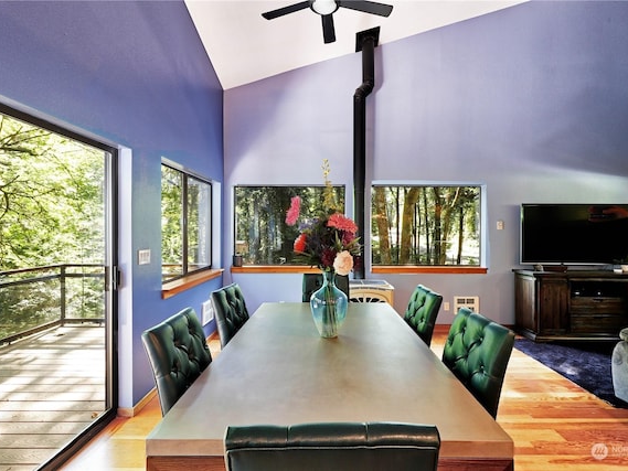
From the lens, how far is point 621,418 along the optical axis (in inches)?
101

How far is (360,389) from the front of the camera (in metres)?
1.22

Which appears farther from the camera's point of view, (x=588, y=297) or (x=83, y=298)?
(x=588, y=297)

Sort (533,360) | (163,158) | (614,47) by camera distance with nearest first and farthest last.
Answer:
(163,158) < (533,360) < (614,47)

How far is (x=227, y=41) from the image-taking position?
3960mm

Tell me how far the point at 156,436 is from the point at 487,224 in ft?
14.9

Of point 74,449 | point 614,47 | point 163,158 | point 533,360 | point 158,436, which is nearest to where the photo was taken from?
point 158,436

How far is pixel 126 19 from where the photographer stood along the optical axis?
2475mm

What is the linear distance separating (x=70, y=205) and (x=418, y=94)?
13.0 ft

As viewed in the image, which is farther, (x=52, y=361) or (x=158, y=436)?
(x=52, y=361)

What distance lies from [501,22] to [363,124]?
6.84 feet

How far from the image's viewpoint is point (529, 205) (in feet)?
14.8

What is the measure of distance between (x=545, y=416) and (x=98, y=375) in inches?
118

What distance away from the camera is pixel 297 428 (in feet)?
2.14

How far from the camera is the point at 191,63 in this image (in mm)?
3666

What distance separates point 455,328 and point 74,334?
2.25 m

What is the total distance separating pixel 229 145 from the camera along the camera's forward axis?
4.84 meters

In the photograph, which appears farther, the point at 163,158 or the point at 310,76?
the point at 310,76

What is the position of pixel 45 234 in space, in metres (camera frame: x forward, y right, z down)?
(2.10, -1.44, -0.01)

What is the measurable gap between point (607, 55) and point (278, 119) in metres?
4.05

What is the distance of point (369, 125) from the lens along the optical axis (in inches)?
187

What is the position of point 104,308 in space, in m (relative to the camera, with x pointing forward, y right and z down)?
(2.53, -1.36, 0.47)

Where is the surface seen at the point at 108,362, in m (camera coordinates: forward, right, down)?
(2.55, -1.34, 0.83)
